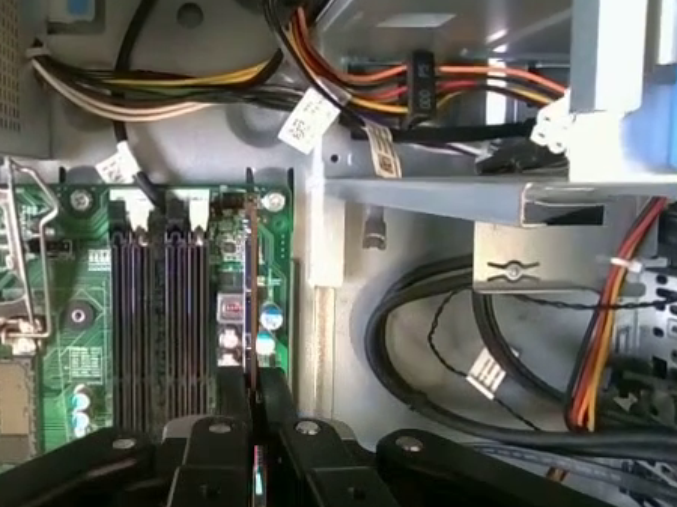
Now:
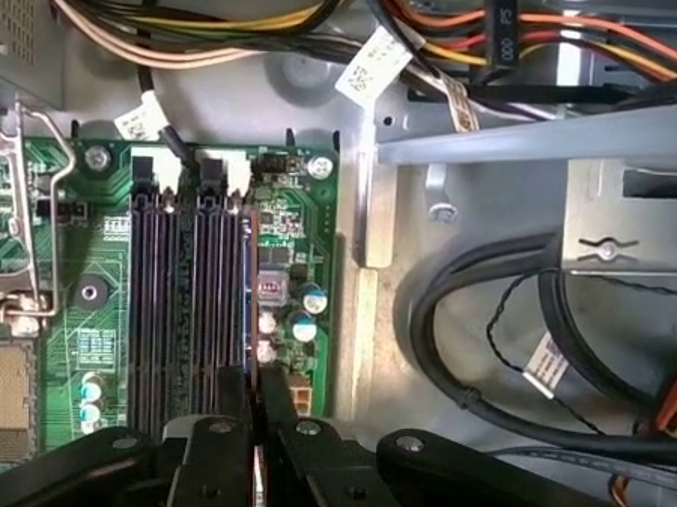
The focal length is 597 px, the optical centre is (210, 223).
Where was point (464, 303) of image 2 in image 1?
[414, 315]
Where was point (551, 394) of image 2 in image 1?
[492, 396]
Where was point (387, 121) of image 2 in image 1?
[333, 158]
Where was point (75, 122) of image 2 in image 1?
[62, 168]
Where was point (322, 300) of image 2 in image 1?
[278, 317]
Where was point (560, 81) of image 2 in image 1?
[488, 118]
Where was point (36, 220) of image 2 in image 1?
[30, 256]
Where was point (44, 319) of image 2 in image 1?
[39, 340]
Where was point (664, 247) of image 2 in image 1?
[561, 267]
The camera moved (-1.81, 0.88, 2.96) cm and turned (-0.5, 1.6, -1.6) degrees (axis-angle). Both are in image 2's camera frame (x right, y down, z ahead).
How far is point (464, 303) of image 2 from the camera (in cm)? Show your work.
Match in image 1: (414, 315)
Lens distortion: small
Without the rotation = (414, 315) rotated by (0.5, -1.6, 1.6) degrees = (393, 314)
Shift in x = 393 - 464 = -71 px
Pixels from centre = 393 - 210 = 183 px
Depth = (focal length · move right - pixels from centre · move ahead) / shift = (597 · (-1.81) - 183 · 2.96) / (-71) = (-1080.57 - 541.68) / (-71) = -1622.25 / (-71) = 22.8 cm
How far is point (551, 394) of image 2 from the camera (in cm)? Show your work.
Match in image 1: (492, 396)
Lens distortion: small
Without the rotation = (492, 396) rotated by (0.5, -1.6, 1.6) degrees = (466, 396)
Shift in x = 466 - 551 = -85 px
Pixels from centre = 466 - 210 = 256 px
Depth = (focal length · move right - pixels from centre · move ahead) / shift = (597 · (-1.81) - 256 · 2.96) / (-85) = (-1080.57 - 757.76) / (-85) = -1838.33 / (-85) = 21.6 cm
